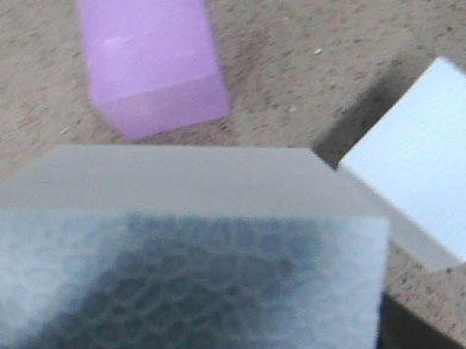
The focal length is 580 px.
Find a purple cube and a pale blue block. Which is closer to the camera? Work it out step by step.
Purple cube: pixel (151, 47), depth ≈ 26.5 cm
Pale blue block: pixel (453, 155), depth ≈ 22.6 cm
Depths: 22.6 < 26.5
Closer to the camera: pale blue block
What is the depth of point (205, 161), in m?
0.115
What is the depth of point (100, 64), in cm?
26.8
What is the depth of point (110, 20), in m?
0.273
